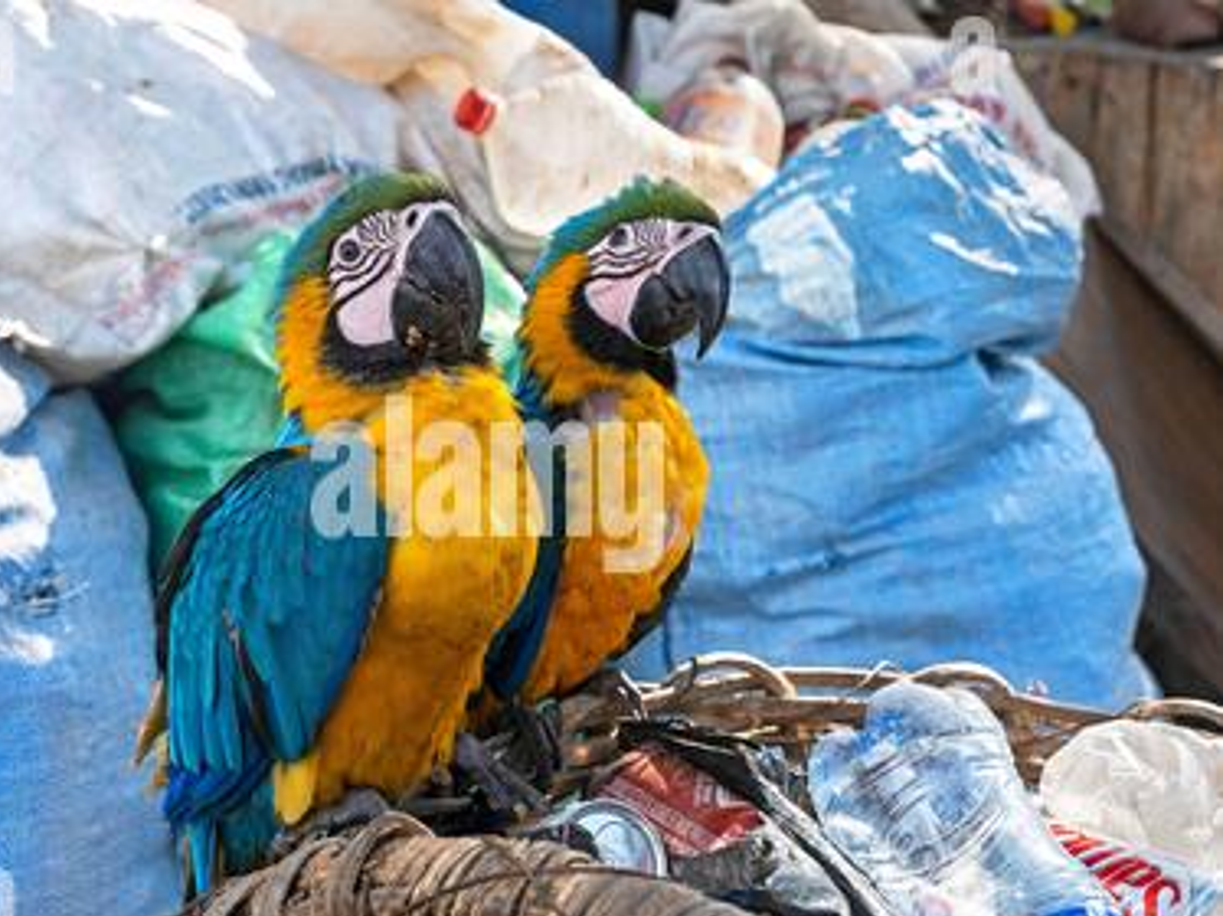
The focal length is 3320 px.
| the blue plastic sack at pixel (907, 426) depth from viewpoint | 277.3 centimetres |
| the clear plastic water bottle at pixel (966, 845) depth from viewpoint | 187.9 centimetres |
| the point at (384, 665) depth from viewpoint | 200.8 centimetres |
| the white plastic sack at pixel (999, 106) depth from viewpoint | 328.5 centimetres |
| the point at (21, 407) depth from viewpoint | 252.6 centimetres |
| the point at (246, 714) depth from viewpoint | 200.6 centimetres |
